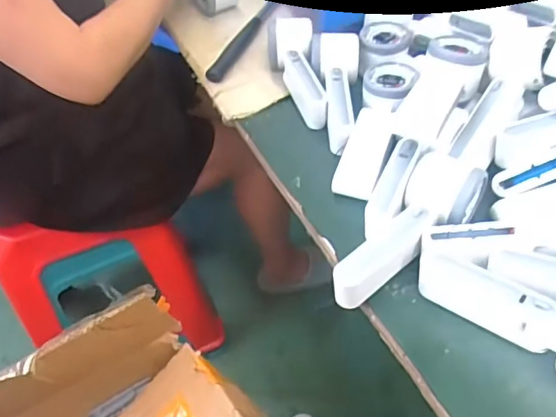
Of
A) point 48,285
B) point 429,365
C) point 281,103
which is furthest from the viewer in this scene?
point 48,285

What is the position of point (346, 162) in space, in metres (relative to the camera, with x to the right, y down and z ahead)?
(0.067, -0.044, 0.510)

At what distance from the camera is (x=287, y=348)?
3.910 ft

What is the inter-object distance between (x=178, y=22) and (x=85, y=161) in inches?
9.72

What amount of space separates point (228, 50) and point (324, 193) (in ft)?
0.91

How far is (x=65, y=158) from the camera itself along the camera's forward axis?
2.244 feet

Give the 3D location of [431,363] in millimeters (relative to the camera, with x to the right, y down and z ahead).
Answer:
(115, 116, 392)

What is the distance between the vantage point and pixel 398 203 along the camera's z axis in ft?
1.49

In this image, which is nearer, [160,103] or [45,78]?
[45,78]

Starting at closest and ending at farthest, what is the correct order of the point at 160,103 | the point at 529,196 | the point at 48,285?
the point at 529,196, the point at 160,103, the point at 48,285

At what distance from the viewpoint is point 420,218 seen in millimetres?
426

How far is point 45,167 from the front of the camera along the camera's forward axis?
2.221 feet

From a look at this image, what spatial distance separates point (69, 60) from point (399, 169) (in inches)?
14.81

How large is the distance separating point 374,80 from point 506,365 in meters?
0.31

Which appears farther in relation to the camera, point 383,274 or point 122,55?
point 122,55

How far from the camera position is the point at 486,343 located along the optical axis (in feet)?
1.28

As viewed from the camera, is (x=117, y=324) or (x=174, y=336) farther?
(x=174, y=336)

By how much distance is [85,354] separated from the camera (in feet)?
1.85

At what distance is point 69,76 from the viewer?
0.58m

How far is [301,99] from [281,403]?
79.0cm

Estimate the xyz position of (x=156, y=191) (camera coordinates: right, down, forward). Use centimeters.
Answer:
(-19.1, -2.7, 82.1)

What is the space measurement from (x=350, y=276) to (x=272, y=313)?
0.86m

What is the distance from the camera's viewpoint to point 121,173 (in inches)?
29.84
